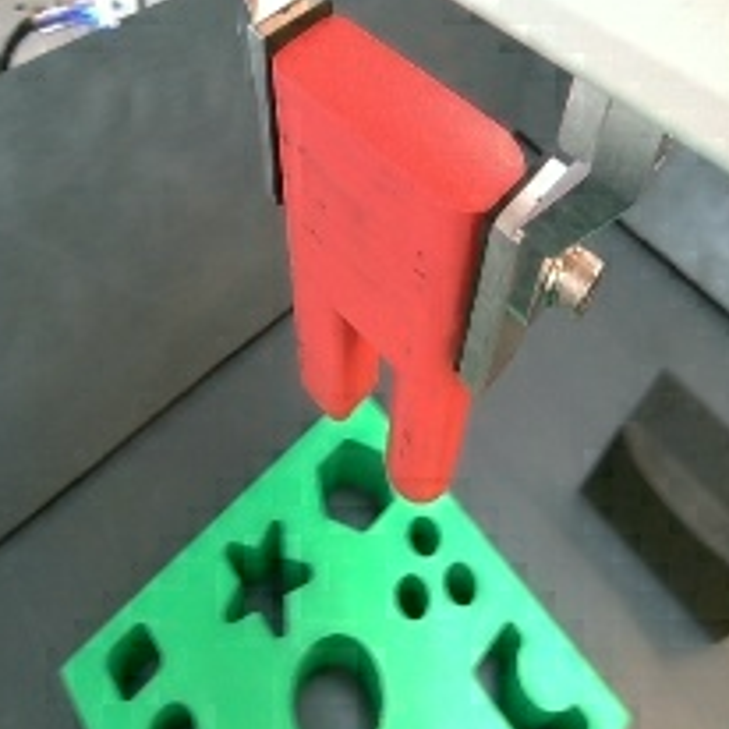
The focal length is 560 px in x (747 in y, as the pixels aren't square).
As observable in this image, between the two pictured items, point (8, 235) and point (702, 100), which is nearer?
point (702, 100)

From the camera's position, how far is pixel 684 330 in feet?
1.777

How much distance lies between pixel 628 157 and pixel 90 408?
1.343 feet

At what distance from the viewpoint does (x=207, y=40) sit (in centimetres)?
43.9

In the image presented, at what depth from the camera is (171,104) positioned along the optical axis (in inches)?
16.82

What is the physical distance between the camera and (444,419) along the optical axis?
16.7cm

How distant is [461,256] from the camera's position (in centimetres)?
12.3

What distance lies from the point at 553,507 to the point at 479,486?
6.0 centimetres

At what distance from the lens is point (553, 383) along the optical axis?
1.635 ft

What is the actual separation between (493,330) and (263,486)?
10.67 inches

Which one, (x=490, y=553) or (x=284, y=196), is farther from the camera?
(x=490, y=553)

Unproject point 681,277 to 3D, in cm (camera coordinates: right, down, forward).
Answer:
(32.4, -6.7, 57.4)

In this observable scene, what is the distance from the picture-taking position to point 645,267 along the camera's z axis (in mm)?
576

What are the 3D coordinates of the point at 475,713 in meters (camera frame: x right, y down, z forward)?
(0.065, 0.152, 0.321)

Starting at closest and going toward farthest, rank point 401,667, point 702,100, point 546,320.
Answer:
point 702,100 < point 401,667 < point 546,320

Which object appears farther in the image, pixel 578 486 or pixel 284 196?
pixel 578 486

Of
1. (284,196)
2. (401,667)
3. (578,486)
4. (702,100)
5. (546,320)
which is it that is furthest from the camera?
(546,320)

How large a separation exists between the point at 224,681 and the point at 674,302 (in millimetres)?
492

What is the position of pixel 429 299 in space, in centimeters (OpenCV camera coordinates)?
(1.6, -1.2, 13.5)

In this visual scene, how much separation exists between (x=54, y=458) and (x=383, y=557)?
9.80 inches

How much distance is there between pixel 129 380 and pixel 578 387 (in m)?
0.382

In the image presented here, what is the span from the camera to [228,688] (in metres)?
0.314

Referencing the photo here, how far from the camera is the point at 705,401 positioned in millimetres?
504
